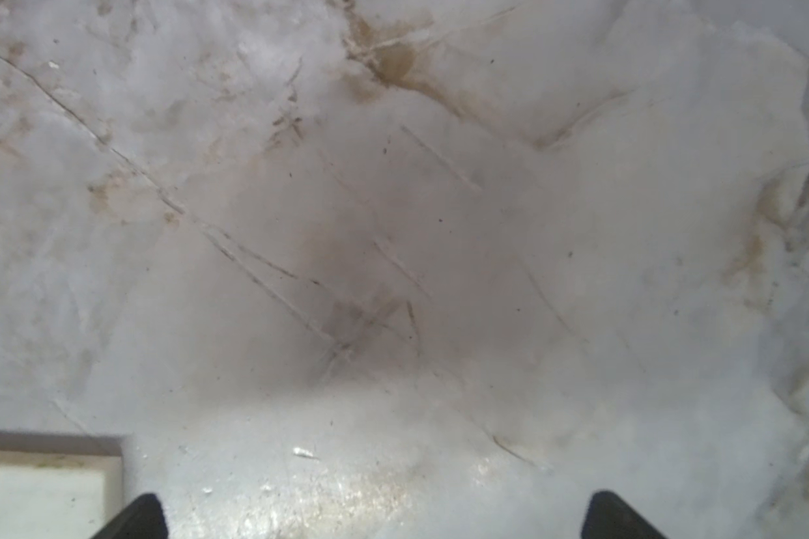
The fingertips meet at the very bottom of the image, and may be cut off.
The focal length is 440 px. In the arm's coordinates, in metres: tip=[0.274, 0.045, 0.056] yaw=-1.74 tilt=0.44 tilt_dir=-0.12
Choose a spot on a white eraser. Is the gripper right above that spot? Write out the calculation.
White eraser: at (39, 498)
Where the gripper would land: (384, 435)
Error right in the image ≈ -0.103 m
Error up in the image ≈ -0.015 m
Image right, in the arm's axes = (cos(yaw), sin(yaw)) = (cos(-1.74), sin(-1.74)) = (-0.168, -0.986)
Image up, in the arm's axes = (-sin(yaw), cos(yaw)) = (0.986, -0.168)
Move = error right * image right + error up * image up = -0.103 * (-0.168, -0.986) + (-0.015) * (0.986, -0.168) = (0.003, 0.104) m
Goal = tip + move = (0.274, 0.045) + (0.003, 0.104) = (0.277, 0.149) m
Length of the move = sqrt(0.003^2 + 0.104^2) = 0.104 m
Lined up (within 0.02 m)? 0.104 >= 0.02, so no
